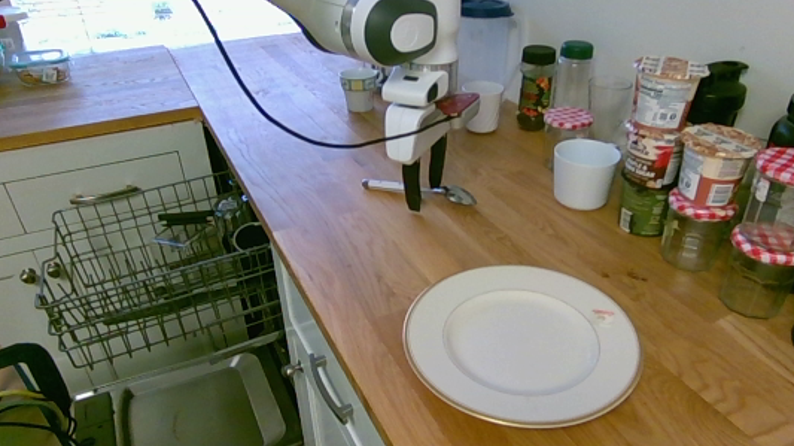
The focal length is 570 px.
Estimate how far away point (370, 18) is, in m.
0.67
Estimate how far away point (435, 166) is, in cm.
93.0
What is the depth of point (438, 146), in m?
0.91
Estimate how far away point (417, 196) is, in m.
0.86
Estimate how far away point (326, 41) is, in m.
0.74
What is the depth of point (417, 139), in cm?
79.2
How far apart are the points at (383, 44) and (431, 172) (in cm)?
28.9
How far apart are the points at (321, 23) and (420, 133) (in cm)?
19.2
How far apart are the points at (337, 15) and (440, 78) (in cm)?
15.6
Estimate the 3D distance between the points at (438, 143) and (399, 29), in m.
0.25
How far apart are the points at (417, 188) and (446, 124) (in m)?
0.11
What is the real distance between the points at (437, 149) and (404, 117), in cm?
16.3
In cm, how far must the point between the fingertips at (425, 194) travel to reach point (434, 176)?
4.2
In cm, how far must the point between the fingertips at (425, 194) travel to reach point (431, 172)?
4.6
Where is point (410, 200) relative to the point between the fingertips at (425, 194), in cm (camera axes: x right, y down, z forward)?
-2.2, 1.3, -4.4
